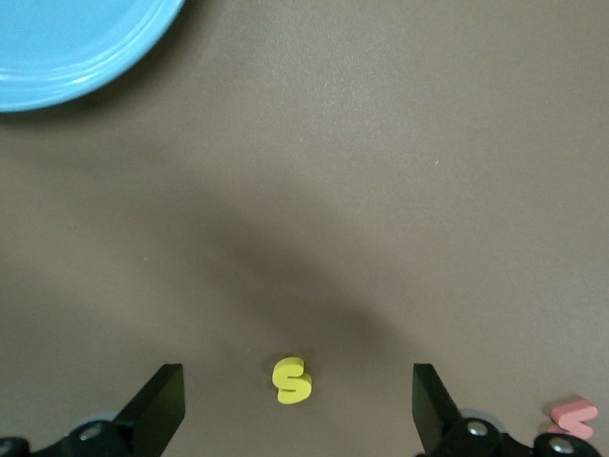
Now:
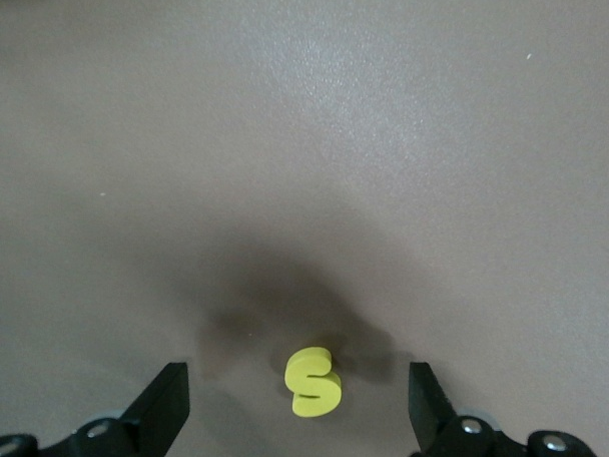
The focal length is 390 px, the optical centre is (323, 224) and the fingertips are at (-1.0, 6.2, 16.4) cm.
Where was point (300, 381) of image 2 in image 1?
[283, 380]
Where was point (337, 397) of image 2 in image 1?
[308, 390]
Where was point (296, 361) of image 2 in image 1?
[280, 367]
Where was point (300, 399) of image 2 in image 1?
[283, 392]
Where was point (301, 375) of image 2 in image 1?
[283, 376]
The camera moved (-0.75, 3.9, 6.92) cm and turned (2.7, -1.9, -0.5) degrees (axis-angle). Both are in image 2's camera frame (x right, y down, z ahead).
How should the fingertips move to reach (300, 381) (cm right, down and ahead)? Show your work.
Same point in image 1: (283, 380)
Lens distortion: small
With the camera's turn undone = (283, 380) rotated by (-2.7, 1.9, 0.5) degrees = (294, 401)
Parallax in y = 401 - 381 = 20 px
Pixels from centre = 401 - 224 = 177 px
Depth = (focal length * move down - pixels from centre * move ahead) / parallax = (390 * 3.9 - 177 * 6.92) / 20 = (1521 - 1224.84) / 20 = 296.16 / 20 = 14.8 cm
Right of the camera = (x - centre x) * depth / focal length = (300 - 323) * 14.8 / 390 = -0.9 cm
Down from the camera = (y - centre y) * depth / focal length = (381 - 224) * 14.8 / 390 = 6.0 cm
From the fingertips = (right, down, depth) - fingertips = (-0.9, 6.0, 14.8) - (-1.0, 6.2, 16.4) = (0.1, -0.2, -1.6) cm
Between the fingers? yes
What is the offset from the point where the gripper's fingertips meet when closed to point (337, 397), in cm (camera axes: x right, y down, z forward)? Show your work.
Same point in image 1: (308, 390)
Lens distortion: small, but the point shifts too little to triangulate reliably
Depth ≈ 14.7 cm
Right of the camera = (x - centre x) * depth / focal length = (337 - 323) * 14.7 / 390 = 0.5 cm
Down from the camera = (y - centre y) * depth / focal length = (397 - 224) * 14.7 / 390 = 6.5 cm
From the fingertips = (right, down, depth) - fingertips = (0.5, 6.5, 14.7) - (-1.0, 6.2, 16.4) = (1.5, 0.3, -1.7) cm
Between the fingers? yes
